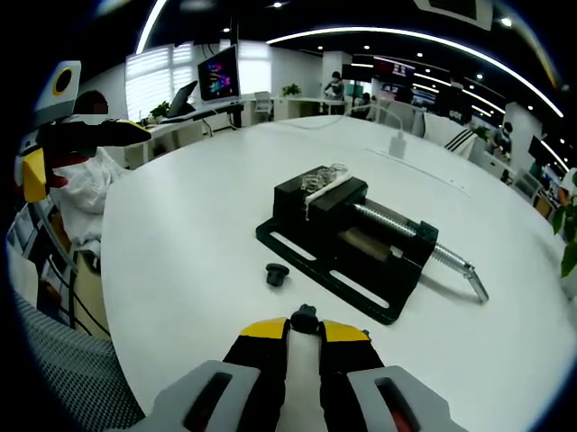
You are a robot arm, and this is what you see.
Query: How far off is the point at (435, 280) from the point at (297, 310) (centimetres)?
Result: 13.4
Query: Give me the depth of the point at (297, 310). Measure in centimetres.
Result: 12.9
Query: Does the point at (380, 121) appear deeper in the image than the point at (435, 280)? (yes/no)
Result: yes
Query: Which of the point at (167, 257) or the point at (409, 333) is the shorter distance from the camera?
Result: point at (409, 333)
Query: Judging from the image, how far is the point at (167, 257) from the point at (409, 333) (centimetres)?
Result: 22.7
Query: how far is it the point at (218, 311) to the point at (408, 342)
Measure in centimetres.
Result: 14.3
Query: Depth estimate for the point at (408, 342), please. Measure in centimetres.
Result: 10.5
